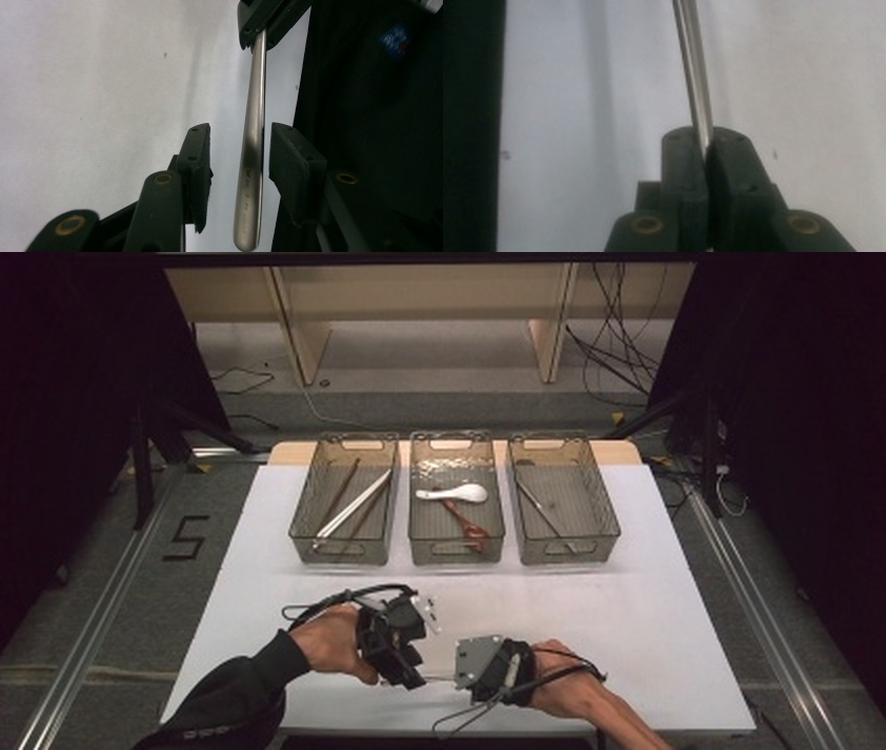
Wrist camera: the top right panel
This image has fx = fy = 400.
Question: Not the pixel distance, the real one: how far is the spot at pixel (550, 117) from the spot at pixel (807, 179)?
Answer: Estimated: 0.100 m.

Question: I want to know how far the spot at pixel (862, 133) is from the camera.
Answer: Estimated at 0.166 m.

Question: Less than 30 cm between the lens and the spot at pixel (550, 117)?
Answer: yep

